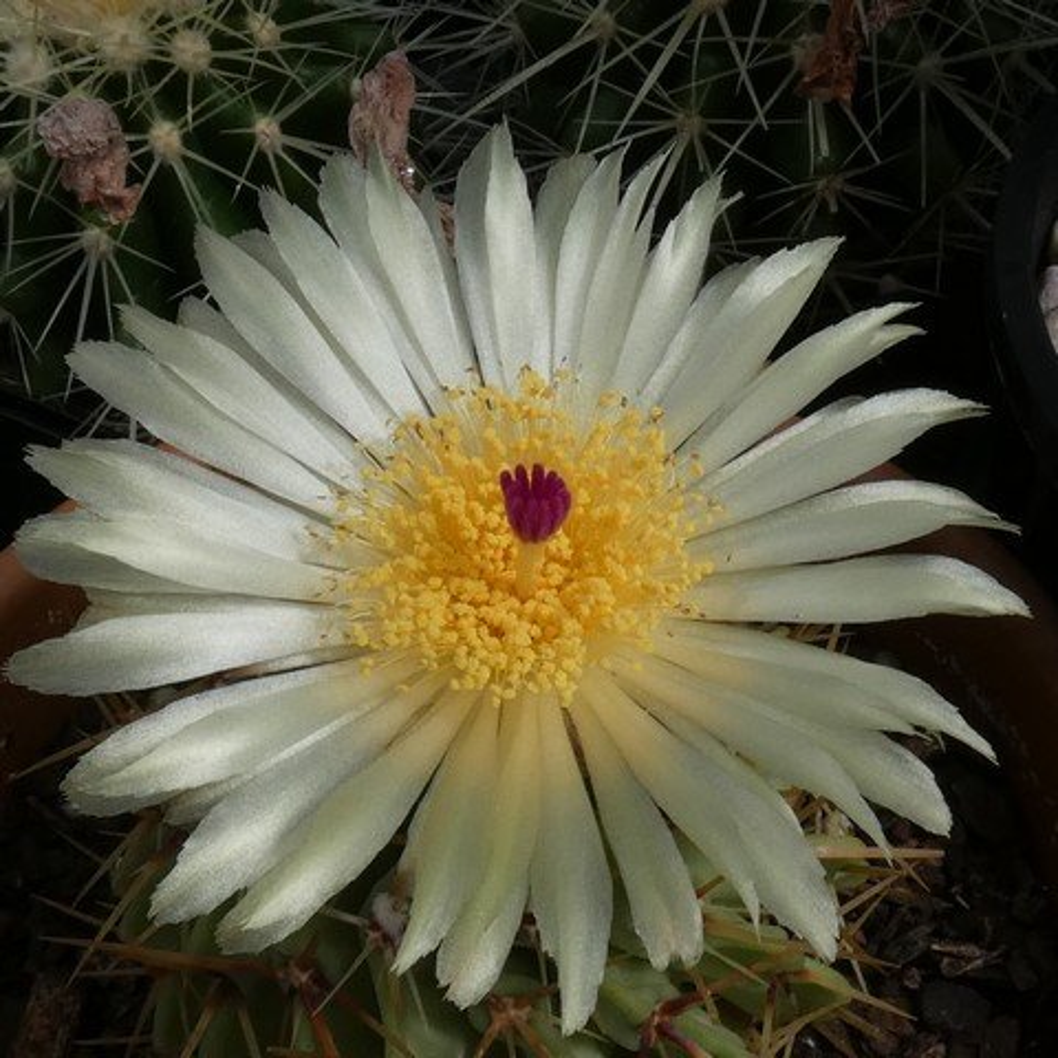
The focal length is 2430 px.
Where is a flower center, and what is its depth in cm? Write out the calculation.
Location: (516, 536)
Edge pixels: (349, 580), (684, 492)
Apparent span = √((684 − 349)² + (580 − 492)²) = 346 px
True span ≈ 2.5 cm
Depth = focal length × true span ÷ apparent span = 2430 × 2.5 ÷ 346 = 17.6 cm
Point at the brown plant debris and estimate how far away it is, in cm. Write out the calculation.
Location: (384, 115)
Edge pixels: (384, 56), (406, 190)
Apparent span = √((406 − 384)² + (190 − 56)²) = 136 px
True span ≈ 1.1 cm
Depth = focal length × true span ÷ apparent span = 2430 × 1.1 ÷ 136 = 19.7 cm
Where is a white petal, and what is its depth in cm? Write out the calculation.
Location: (228, 730)
Edge pixels: (69, 792), (408, 664)
Apparent span = √((408 − 69)² + (792 − 664)²) = 362 px
True span ≈ 2.3 cm
Depth = focal length × true span ÷ apparent span = 2430 × 2.3 ÷ 362 = 15.4 cm
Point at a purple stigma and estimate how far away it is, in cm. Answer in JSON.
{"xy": [534, 503], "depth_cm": 16.0}
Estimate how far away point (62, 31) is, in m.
0.191
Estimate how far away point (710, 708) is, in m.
0.158
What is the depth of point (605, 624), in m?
0.168
